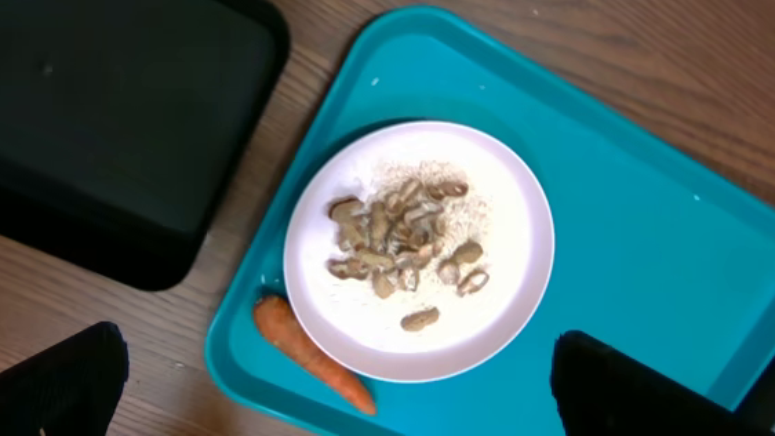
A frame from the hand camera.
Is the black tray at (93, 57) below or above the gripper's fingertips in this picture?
Above
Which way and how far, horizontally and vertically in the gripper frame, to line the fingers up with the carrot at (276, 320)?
4.2 cm left; 13.5 cm down
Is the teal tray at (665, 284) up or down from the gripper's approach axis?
Down
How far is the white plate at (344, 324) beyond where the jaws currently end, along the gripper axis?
17.5 cm
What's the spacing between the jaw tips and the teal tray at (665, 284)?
36.2 cm
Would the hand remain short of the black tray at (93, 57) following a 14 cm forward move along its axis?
Yes
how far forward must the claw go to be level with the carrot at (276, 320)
15.5 cm
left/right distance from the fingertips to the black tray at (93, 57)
15.3 cm left
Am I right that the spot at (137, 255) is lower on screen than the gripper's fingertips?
No
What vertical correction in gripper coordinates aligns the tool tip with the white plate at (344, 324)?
15.7 cm down
